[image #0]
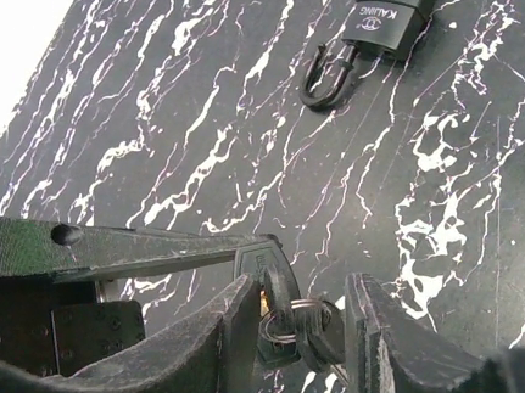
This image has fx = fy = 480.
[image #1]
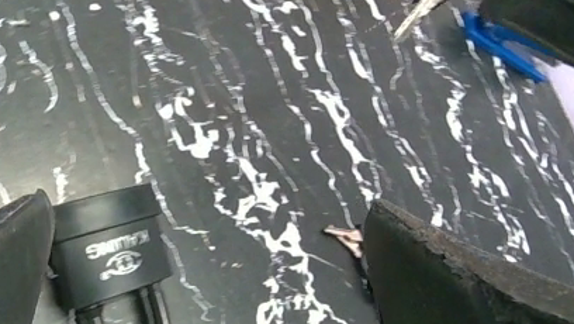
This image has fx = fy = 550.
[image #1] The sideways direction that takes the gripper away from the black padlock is right.
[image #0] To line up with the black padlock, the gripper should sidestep right.
